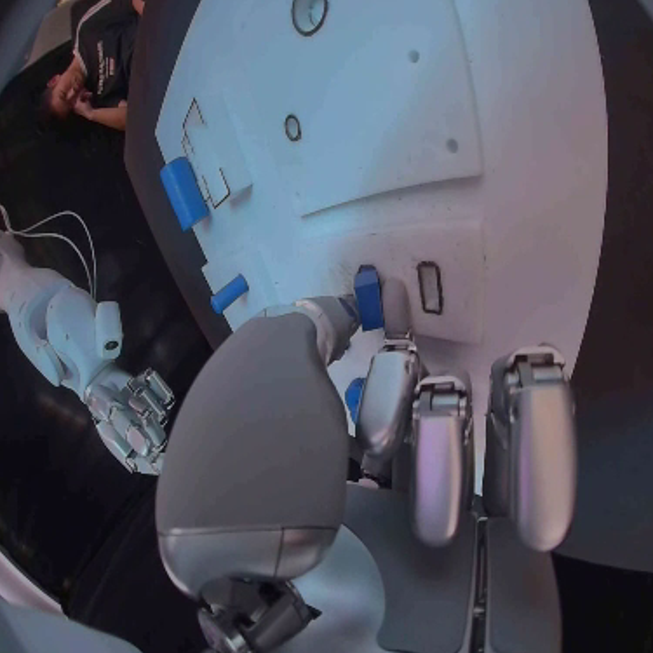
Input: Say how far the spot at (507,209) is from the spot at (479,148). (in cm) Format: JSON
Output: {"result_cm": 2.4}
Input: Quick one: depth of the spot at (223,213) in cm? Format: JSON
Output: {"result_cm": 22.1}
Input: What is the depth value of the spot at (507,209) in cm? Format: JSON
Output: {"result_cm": 7.8}
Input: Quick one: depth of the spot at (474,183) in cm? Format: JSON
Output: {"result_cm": 8.3}
